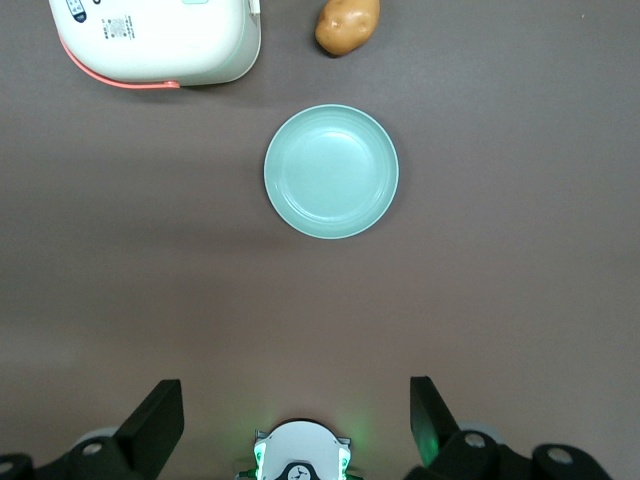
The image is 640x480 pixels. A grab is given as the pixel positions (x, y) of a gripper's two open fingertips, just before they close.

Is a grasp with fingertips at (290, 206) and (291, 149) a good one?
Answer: No

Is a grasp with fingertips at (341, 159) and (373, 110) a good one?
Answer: Yes

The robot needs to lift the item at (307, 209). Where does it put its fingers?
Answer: [[262, 174], [320, 173]]

